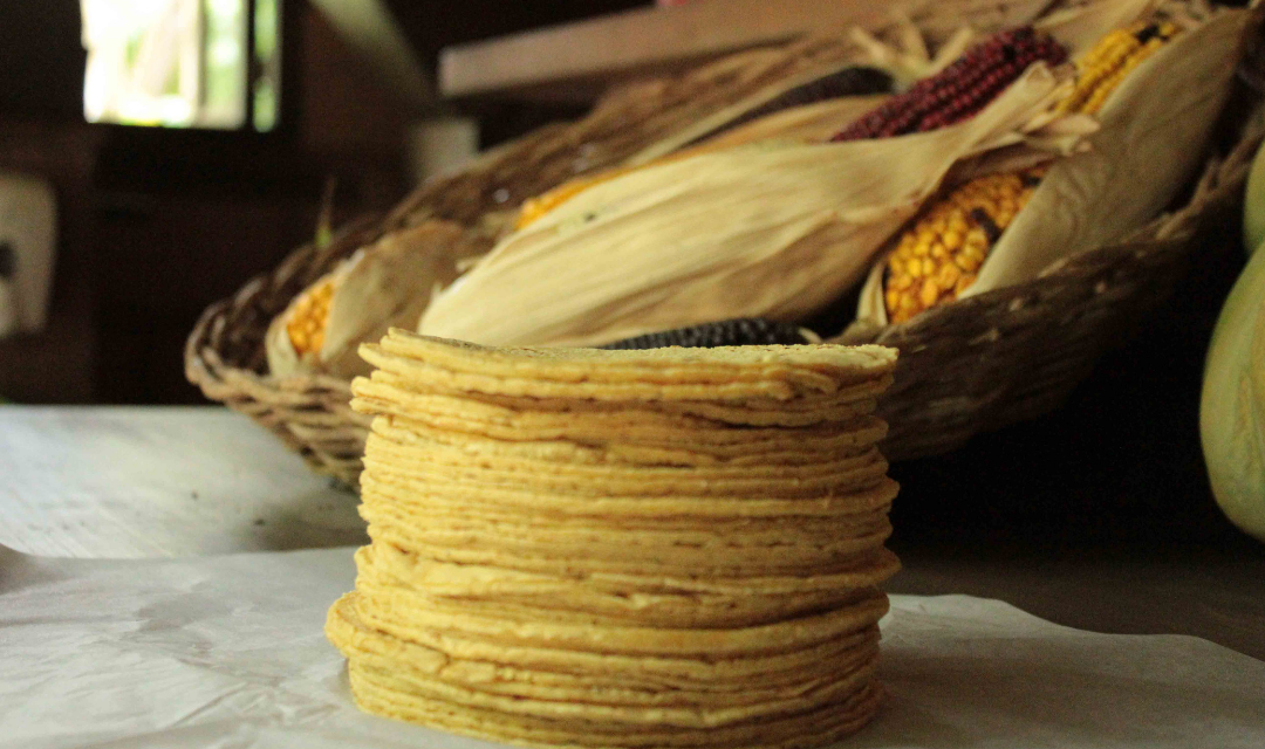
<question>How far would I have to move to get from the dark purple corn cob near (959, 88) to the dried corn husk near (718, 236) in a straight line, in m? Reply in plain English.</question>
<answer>Roughly 0.109 meters.</answer>
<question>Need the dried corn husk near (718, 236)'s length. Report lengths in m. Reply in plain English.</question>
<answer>0.237 meters.</answer>
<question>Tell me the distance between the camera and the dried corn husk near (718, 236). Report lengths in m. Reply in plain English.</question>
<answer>The dried corn husk near (718, 236) sits about 0.642 meters away.</answer>
